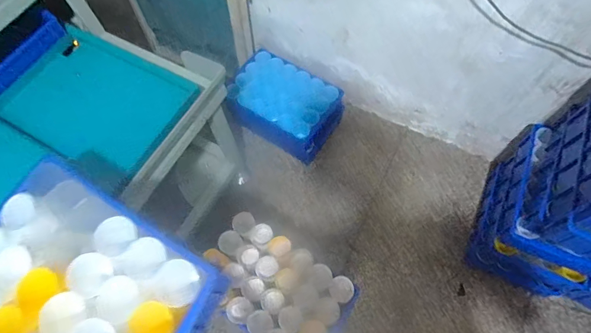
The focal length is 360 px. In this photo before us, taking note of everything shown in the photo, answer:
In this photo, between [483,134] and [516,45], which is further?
[483,134]

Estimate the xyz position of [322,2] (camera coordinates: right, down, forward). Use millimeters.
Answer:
(85, -515, 1132)

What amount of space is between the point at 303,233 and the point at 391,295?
1.203 ft

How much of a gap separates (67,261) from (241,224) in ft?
1.710

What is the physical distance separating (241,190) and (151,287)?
0.874 m

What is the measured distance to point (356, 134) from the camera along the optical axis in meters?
1.423

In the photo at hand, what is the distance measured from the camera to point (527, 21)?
2.819 feet

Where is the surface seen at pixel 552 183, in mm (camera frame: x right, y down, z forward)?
(646, 42, 905)

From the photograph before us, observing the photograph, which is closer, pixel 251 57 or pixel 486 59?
pixel 486 59

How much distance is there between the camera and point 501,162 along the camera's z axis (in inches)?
49.35

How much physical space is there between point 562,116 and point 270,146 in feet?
3.075

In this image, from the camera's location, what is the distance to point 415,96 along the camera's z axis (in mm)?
1326

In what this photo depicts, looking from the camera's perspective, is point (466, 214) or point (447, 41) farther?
point (466, 214)

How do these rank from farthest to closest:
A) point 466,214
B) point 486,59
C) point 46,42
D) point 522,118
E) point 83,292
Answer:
1. point 466,214
2. point 522,118
3. point 486,59
4. point 46,42
5. point 83,292

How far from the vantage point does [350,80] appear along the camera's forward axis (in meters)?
1.381

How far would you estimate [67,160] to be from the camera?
0.773 metres

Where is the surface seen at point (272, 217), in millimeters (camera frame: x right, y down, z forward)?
(-87, 190, 1338)

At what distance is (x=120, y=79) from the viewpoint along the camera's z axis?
3.149 feet

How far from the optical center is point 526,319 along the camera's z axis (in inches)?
45.54

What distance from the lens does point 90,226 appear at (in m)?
0.551

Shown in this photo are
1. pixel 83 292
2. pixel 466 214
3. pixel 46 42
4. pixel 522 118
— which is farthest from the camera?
pixel 466 214

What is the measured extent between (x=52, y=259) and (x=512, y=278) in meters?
1.237

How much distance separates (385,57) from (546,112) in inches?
20.27
